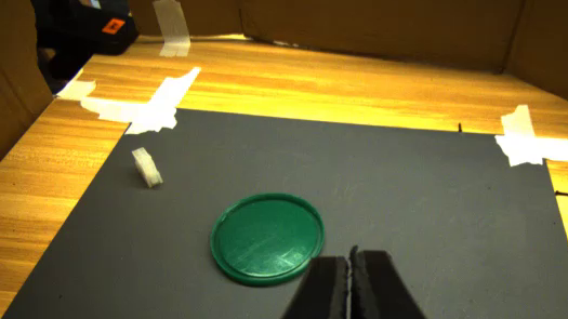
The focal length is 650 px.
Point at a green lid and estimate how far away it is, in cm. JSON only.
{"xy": [266, 239], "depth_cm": 42.8}
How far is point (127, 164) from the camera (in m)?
0.486
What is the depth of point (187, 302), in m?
0.391
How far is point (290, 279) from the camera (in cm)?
40.5
